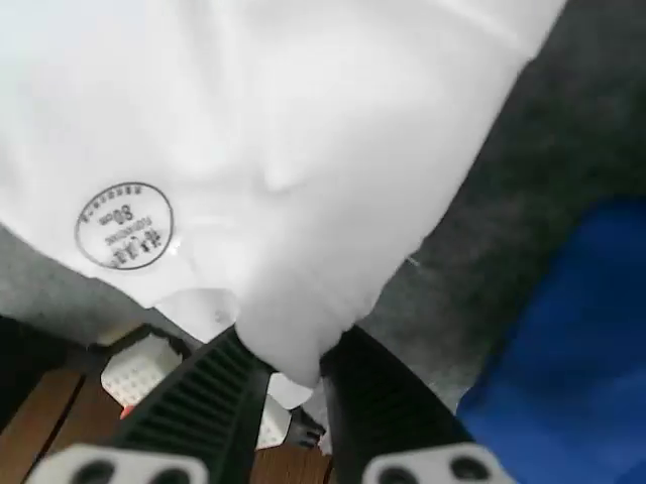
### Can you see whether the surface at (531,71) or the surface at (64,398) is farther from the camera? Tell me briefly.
the surface at (64,398)

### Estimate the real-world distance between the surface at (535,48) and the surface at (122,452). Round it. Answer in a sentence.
They're about 12 cm apart.

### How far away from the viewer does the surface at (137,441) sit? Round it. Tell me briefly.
Depth: 8 cm.

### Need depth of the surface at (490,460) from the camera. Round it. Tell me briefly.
7 cm, roughly.

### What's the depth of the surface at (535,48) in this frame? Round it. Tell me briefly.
11 cm from the camera.

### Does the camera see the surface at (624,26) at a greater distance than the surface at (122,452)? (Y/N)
Y

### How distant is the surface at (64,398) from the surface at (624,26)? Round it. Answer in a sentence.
It's about 34 cm.

